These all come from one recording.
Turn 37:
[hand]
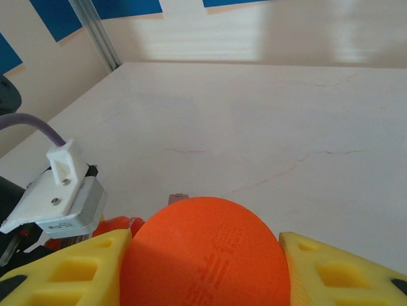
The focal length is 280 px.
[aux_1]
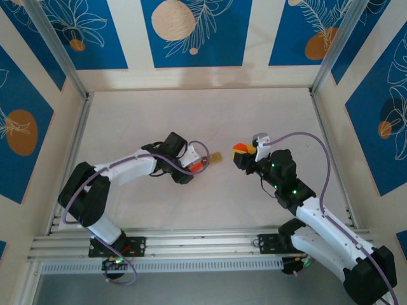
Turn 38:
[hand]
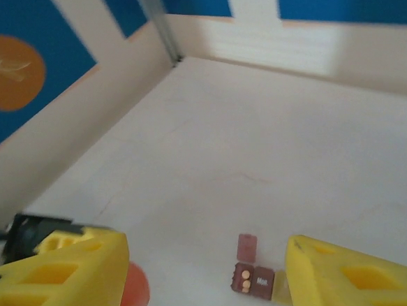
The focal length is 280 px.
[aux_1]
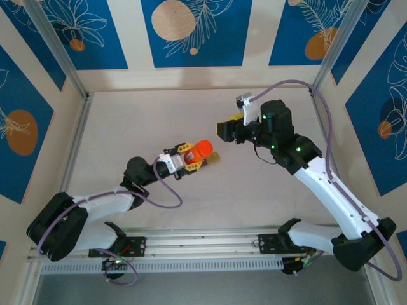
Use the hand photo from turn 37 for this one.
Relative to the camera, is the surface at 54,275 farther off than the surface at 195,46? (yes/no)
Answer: No.
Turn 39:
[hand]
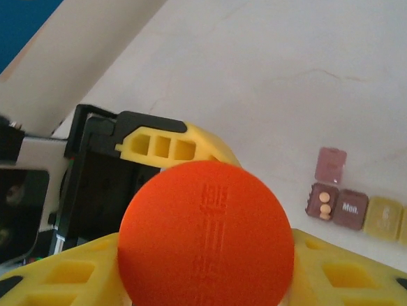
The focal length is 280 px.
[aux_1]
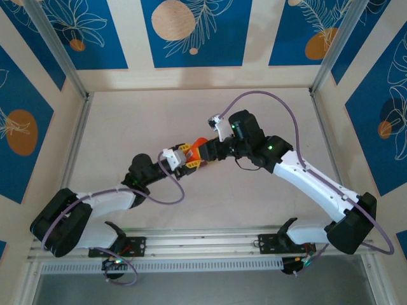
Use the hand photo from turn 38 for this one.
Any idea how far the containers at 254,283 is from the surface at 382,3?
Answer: Approximately 19.0 in.
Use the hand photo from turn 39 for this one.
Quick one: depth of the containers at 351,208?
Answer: Approximately 11.2 in.
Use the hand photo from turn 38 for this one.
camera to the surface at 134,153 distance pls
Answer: Approximately 25.8 in.
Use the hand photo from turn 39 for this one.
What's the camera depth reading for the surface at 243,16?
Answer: Approximately 19.3 in.
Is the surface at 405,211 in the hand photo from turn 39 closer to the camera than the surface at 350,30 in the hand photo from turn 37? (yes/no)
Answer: Yes.
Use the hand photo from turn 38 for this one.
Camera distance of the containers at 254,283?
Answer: Approximately 14.8 in.
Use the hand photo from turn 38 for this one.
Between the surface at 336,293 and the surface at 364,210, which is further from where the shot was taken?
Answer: The surface at 364,210.
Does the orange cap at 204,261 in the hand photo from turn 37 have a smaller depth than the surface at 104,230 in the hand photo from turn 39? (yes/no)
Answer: Yes.
